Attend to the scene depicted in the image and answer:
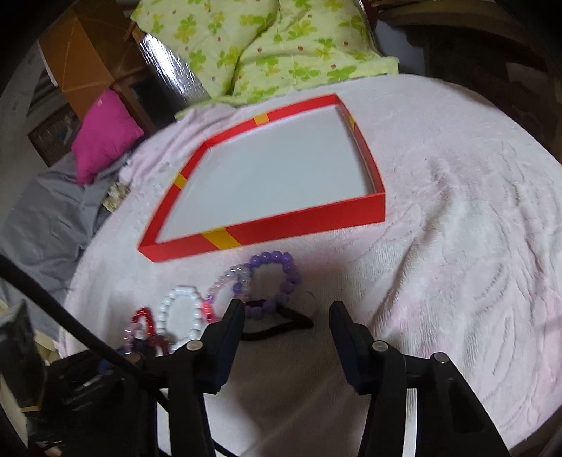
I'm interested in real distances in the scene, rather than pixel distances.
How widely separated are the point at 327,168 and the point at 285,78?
604 mm

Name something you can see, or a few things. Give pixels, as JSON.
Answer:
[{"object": "purple bracelet", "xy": [277, 277]}, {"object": "black hair tie", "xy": [282, 328]}]

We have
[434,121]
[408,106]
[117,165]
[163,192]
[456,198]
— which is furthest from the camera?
[117,165]

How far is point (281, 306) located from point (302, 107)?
324 mm

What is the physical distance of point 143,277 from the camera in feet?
0.785

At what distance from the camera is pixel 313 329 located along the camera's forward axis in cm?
13.1

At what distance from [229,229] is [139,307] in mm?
159

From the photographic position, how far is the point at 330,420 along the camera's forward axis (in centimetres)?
9.4

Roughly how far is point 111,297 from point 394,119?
1.653 ft

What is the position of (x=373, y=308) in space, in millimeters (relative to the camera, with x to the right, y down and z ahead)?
(56, 38, 124)

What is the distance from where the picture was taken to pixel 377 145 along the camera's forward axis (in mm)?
221

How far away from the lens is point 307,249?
0.168 metres

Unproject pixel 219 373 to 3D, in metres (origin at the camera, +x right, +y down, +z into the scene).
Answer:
(-0.025, 0.048, 0.070)

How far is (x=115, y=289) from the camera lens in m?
0.256

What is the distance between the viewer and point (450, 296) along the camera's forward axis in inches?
4.15

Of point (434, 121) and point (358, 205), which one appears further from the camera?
point (434, 121)

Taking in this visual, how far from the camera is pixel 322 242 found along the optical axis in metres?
0.167

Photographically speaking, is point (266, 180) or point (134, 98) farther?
point (134, 98)
